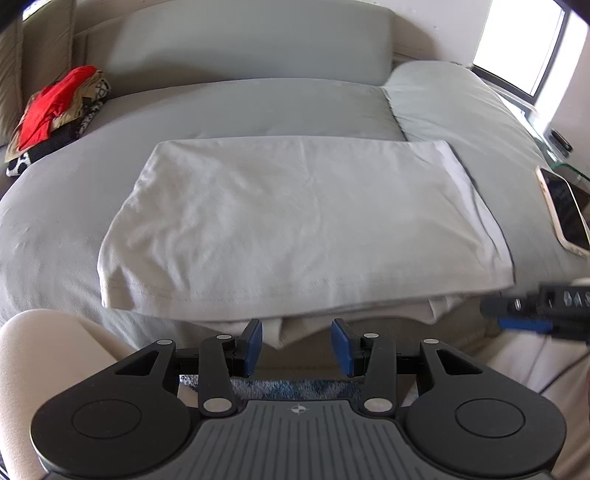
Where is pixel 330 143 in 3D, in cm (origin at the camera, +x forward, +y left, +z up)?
(35.2, -4.0, 15.7)

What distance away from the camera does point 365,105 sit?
0.484 m

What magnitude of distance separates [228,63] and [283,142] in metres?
0.409

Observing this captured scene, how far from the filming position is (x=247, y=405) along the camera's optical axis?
0.195ft

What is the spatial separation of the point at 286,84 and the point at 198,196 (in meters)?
0.419

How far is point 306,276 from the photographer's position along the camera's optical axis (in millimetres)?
215

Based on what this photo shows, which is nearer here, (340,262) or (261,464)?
(261,464)

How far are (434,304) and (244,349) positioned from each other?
18.6cm

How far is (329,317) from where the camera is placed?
0.687 ft

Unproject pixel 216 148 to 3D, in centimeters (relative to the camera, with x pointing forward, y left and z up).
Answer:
(31.8, 10.9, 13.9)

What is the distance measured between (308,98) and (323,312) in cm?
44.8

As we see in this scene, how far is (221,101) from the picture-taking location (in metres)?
0.450

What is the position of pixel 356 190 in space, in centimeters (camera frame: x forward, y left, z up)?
(28.9, -6.0, 7.4)

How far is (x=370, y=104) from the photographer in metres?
0.492

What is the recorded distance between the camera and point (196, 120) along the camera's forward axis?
39.9cm

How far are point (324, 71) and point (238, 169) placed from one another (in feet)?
1.528

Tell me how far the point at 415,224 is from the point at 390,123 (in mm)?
312

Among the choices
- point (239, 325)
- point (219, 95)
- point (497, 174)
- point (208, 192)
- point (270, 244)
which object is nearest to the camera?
point (239, 325)

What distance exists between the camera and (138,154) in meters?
0.332

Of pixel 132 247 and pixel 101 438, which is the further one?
pixel 132 247

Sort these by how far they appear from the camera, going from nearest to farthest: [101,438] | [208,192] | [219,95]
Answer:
[101,438] → [208,192] → [219,95]

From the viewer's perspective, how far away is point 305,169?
30.8cm
